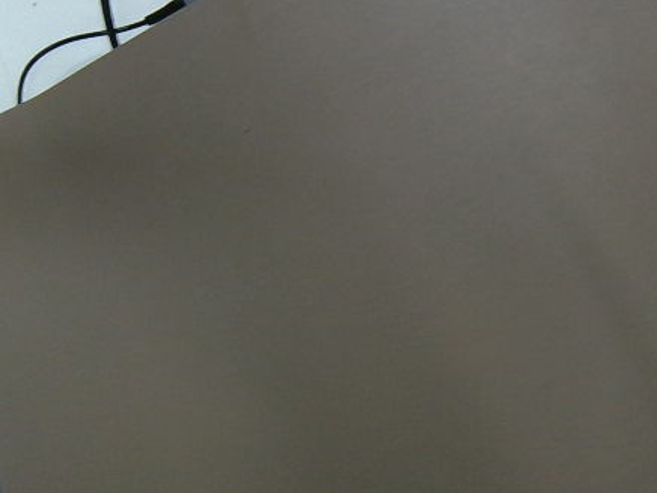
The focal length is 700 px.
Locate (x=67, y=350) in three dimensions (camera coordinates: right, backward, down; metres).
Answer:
(-0.126, -0.354, 0.050)

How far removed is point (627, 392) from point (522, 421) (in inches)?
1.73

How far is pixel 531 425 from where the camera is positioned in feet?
0.936

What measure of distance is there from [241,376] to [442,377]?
9.2 cm

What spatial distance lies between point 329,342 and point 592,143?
146mm

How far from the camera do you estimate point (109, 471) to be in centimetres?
33.7

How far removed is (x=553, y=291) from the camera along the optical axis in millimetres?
290

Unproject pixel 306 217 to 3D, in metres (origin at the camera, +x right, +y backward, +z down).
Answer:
(-0.010, -0.328, -0.014)

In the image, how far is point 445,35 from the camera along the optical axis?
1.050ft

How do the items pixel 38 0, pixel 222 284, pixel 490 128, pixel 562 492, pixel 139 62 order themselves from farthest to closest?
pixel 38 0 → pixel 139 62 → pixel 222 284 → pixel 490 128 → pixel 562 492

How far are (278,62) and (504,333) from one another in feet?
0.559

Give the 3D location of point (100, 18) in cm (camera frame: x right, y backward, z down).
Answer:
(-16.6, -51.4, -16.6)

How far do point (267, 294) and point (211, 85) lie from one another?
0.111 metres

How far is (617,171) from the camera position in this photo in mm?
288

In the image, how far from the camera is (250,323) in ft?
1.078

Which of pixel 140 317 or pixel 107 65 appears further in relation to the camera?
pixel 107 65

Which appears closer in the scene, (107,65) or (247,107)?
(247,107)

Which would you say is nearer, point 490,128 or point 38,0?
point 490,128

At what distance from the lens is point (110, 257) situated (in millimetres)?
356

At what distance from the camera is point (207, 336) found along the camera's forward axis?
333 mm

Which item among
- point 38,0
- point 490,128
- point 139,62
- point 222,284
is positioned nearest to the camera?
point 490,128

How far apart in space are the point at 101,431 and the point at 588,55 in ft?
0.928

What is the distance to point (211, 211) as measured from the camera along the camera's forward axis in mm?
344
